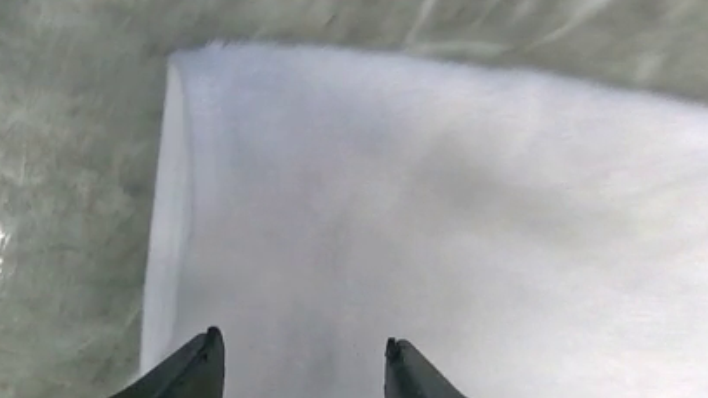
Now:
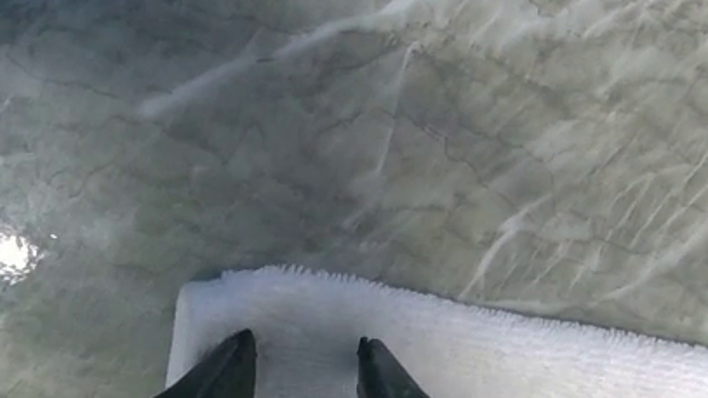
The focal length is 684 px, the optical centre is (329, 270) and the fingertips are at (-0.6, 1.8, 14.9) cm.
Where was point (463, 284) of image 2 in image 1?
[411, 24]
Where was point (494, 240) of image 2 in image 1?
out of view
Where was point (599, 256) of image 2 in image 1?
out of view
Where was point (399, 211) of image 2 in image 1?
out of view
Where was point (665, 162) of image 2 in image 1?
out of view
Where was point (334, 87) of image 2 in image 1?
out of view
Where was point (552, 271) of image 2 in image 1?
[492, 13]
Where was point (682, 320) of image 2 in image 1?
[616, 66]
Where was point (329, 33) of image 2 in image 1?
out of view
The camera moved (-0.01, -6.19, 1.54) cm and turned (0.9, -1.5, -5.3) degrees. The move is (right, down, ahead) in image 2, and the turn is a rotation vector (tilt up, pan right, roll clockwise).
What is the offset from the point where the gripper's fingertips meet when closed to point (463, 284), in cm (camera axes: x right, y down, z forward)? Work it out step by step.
Same point in image 1: (411, 24)
Lens distortion: small
Corrected for the turn = (411, 24) rotated by (-0.9, 1.5, 5.3) degrees = (451, 45)
Parallax in y = 45 - 284 = -239 px
Pixels from centre = 45 - 270 = -225 px
Depth = (focal length * move down - pixels from centre * move ahead) / parallax = (684 * (-6.19) - (-225) * 1.54) / (-239) = (-4233.96 - (-346.5)) / (-239) = -3887.46 / (-239) = 16.3 cm
Right of the camera = (x - centre x) * depth / focal length = (463 - 329) * 16.3 / 684 = 3.2 cm
Down from the camera = (y - centre y) * depth / focal length = (284 - 270) * 16.3 / 684 = 0.3 cm
From the fingertips = (right, down, depth) - fingertips = (3.2, 0.3, 16.3) - (-0.6, 1.8, 14.9) = (3.8, -1.5, 1.4) cm
Would closing now pinch that exact spot? no
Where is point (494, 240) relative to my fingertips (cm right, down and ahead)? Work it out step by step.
Same point in image 1: out of view, so can't triangulate
Depth: about 16.0 cm
Right of the camera = (x - centre x) * depth / focal length = (494 - 329) * 16.0 / 684 = 3.9 cm
Down from the camera = (y - centre y) * depth / focal length = (240 - 270) * 16.0 / 684 = -0.7 cm
From the fingertips = (right, down, depth) - fingertips = (3.9, -0.7, 16.0) - (-0.6, 1.8, 14.9) = (4.5, -2.5, 1.1) cm
Would closing now pinch that exact spot? no
